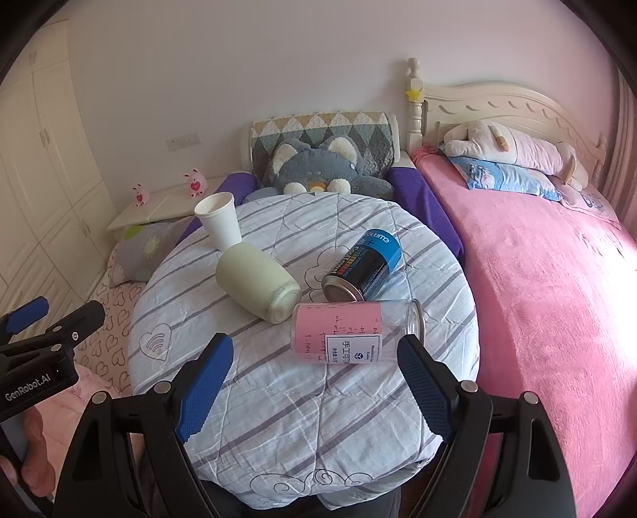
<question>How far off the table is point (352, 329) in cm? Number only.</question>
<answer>6.0</answer>
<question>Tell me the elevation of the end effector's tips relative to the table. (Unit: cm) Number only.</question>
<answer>14.8</answer>
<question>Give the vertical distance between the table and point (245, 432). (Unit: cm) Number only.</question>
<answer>0.0</answer>
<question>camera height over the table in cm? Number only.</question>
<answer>26.6</answer>
